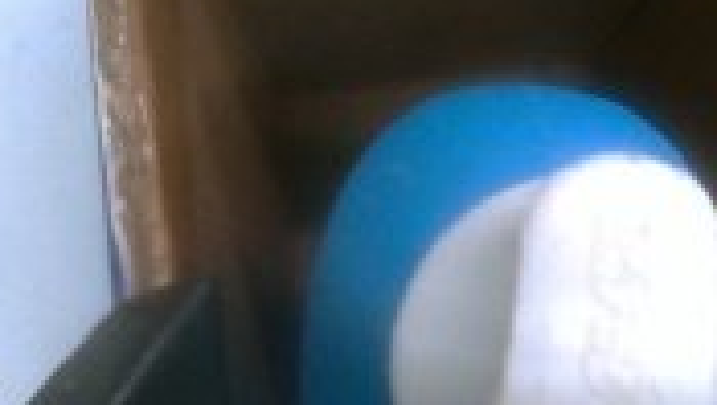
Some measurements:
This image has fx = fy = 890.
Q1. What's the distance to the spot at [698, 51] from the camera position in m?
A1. 0.164

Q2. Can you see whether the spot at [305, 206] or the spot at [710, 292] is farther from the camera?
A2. spot at [305, 206]

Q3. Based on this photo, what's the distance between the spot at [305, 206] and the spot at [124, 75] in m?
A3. 0.150

